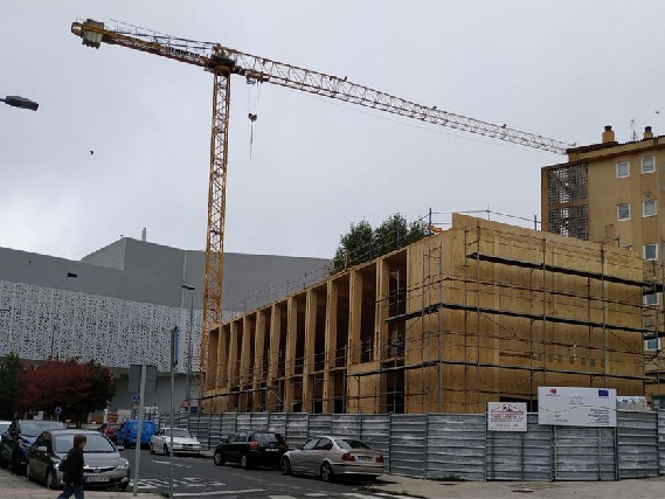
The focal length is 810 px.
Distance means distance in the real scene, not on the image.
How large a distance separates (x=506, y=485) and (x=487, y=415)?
2.28 meters

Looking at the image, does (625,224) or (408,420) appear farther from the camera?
(625,224)

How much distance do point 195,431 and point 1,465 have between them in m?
20.3

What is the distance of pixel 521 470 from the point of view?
24.4 metres

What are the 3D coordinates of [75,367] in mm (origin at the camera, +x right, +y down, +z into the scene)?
(-21444, 9847, 66838)

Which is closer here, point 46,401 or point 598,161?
point 598,161

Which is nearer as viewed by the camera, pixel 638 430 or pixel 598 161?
pixel 638 430

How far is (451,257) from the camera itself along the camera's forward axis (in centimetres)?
2977

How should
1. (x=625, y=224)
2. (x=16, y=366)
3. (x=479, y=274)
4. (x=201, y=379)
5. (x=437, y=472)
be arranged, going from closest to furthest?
(x=437, y=472) → (x=479, y=274) → (x=625, y=224) → (x=201, y=379) → (x=16, y=366)

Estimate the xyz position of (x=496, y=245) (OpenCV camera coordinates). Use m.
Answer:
(6.16, -0.13, 30.47)

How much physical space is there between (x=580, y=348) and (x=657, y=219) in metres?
18.8

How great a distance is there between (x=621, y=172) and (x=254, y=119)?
3685cm

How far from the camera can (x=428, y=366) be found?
28.8 m

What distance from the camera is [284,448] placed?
29.2m

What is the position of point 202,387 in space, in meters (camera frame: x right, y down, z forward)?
(-9.66, 10.27, 59.82)

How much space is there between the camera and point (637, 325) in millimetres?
34440

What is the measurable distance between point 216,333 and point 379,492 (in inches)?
1581

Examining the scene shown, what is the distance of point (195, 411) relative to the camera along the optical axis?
5591 cm

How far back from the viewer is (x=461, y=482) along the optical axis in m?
24.1

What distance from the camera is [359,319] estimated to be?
3581 cm

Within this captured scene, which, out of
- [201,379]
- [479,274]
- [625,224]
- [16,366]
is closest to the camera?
[479,274]

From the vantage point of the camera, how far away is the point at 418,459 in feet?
84.5

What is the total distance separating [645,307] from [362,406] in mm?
13698
